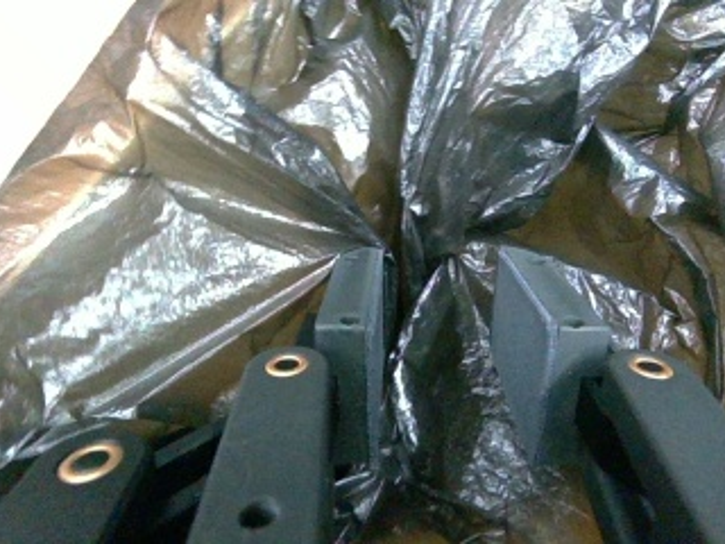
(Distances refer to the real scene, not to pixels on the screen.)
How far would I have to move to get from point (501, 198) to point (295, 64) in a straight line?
5.8 centimeters.

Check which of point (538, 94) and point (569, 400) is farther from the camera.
Point (538, 94).

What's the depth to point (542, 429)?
7.3 centimeters.

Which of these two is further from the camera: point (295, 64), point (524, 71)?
Point (295, 64).

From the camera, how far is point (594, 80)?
9.5 centimeters.

